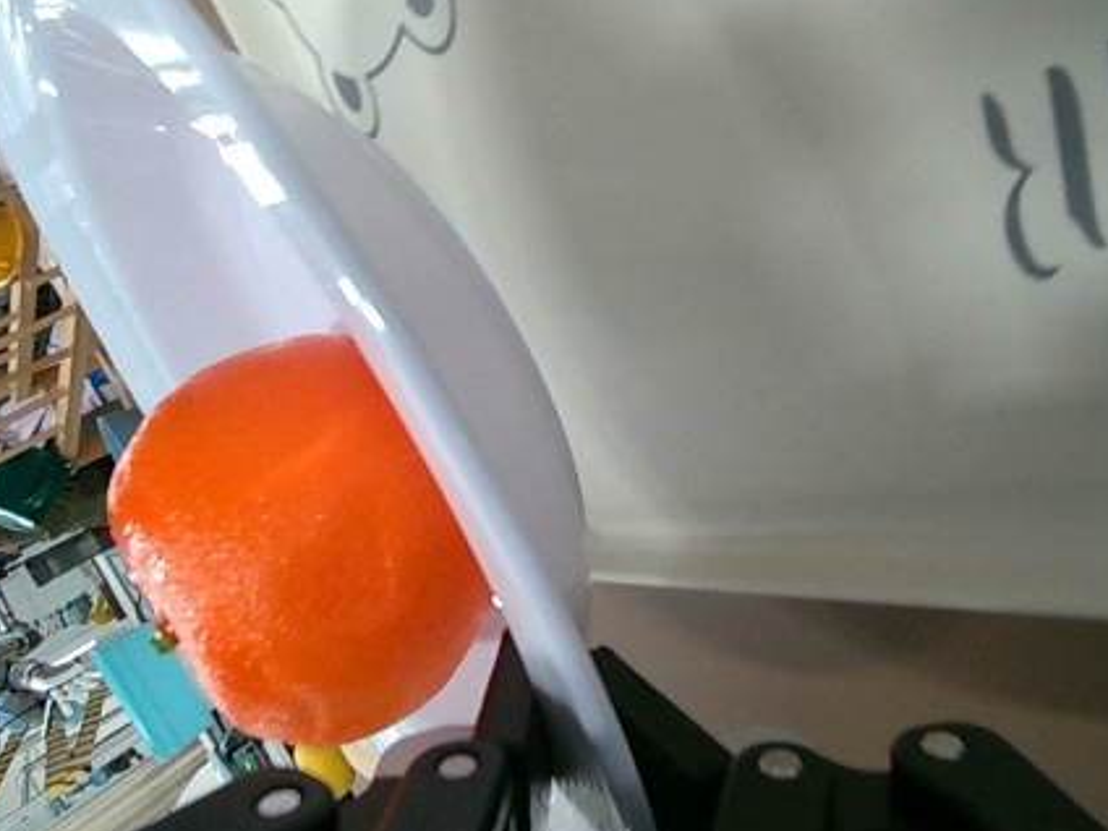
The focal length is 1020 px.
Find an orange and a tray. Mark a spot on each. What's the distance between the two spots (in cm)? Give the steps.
Orange: pixel (291, 570), depth ~ 15.0 cm
Tray: pixel (897, 22), depth ~ 15.8 cm
Gap in the image plane ~ 12.5 cm
Depth gap = 15.8 - 15.0 = 0.8 cm
Straight-line distance = sqrt(gap in the image plane**2 + depth gap**2) = sqrt(12.5**2 + 0.8**2) = 12.5 cm
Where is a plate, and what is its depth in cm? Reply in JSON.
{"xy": [361, 267], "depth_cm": 11.2}
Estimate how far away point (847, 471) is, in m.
0.216
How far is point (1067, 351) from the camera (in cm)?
16.1
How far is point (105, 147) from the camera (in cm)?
19.9
